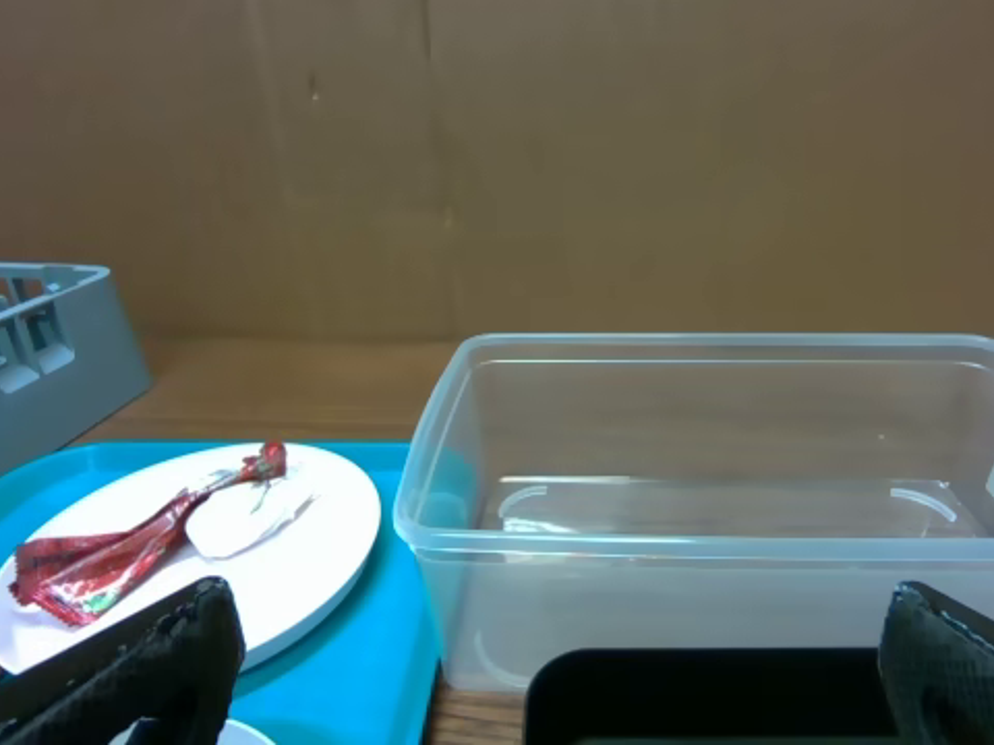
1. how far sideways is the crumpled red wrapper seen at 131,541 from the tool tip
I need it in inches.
left by 8.8 inches
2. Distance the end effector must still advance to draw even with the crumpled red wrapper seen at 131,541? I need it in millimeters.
approx. 206 millimeters
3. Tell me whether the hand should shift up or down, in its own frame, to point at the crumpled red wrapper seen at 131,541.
down
